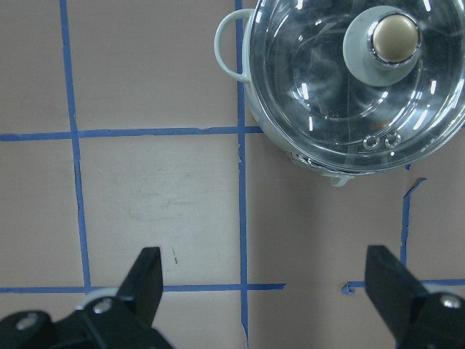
Still short of the lid at (346, 108) after the jaws advance 20 cm straight ahead?
Options: Yes | No
Yes
Tell me the sideways distance I'd have to cover to line up with the beige knob at (396, 35).
Options: 11.3 cm right | 11.3 cm left
11.3 cm right
Left of the end effector or right of it, where's the lid at (346, 108)?
Options: left | right
right
How far vertically does the lid at (346, 108) sit from the gripper's forward line, in the gripper's own frame?
Options: 6.3 cm up | 6.3 cm down
6.3 cm up
Say the depth of the beige knob at (396, 35).
Options: 201.5 cm | 27.5 cm | 53.4 cm | 103.8 cm
27.5 cm
